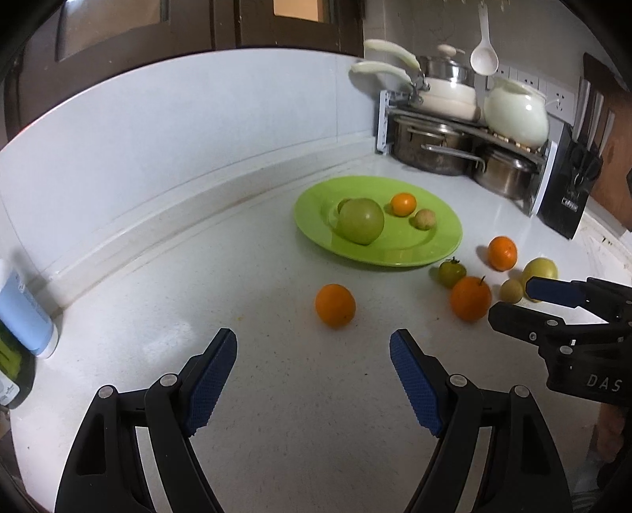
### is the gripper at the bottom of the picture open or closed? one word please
open

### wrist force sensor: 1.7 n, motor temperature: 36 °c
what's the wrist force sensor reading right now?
the wrist force sensor reads 1.7 n.

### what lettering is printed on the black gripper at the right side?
white letters reading "das"

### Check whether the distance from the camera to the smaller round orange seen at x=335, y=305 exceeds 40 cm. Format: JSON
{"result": false}

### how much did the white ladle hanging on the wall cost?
can't tell from the photo

